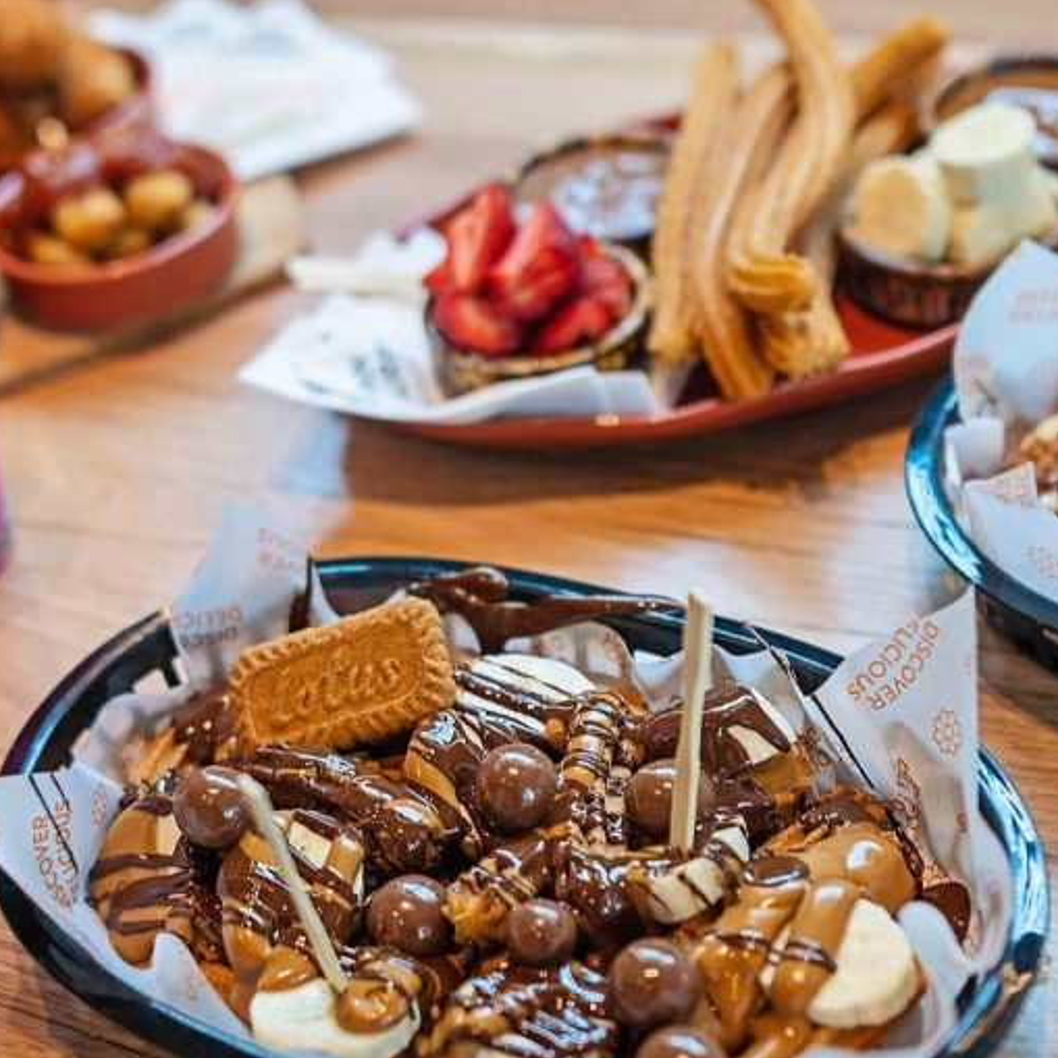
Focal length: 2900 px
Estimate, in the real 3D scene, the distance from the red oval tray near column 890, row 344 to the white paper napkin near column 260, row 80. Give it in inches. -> Estimated: 11.8 inches.
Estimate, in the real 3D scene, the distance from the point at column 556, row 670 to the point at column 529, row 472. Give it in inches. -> Estimated: 5.8 inches.
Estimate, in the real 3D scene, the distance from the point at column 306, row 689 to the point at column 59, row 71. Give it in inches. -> Estimated: 14.7 inches.
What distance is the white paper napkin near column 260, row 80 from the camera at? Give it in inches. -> Around 41.3 inches.
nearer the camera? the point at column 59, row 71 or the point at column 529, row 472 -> Going with the point at column 529, row 472.
